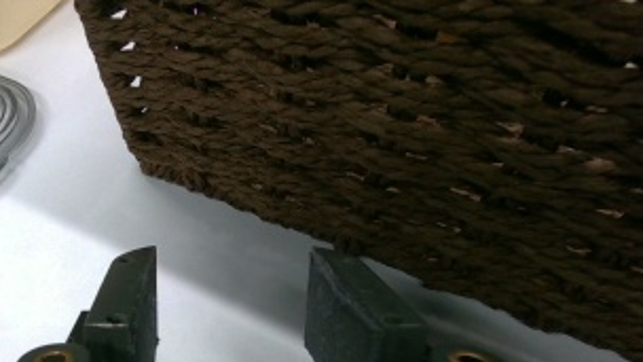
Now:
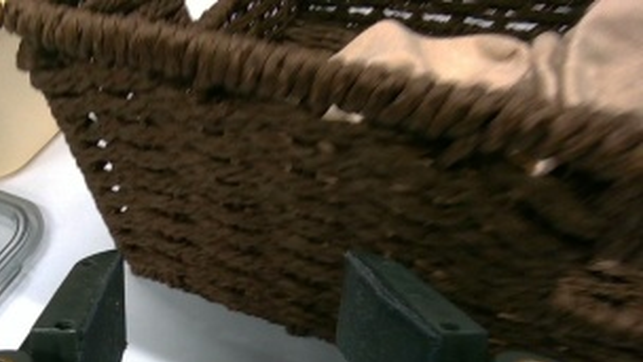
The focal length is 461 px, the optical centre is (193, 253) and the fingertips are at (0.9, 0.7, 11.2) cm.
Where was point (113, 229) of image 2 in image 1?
[126, 130]
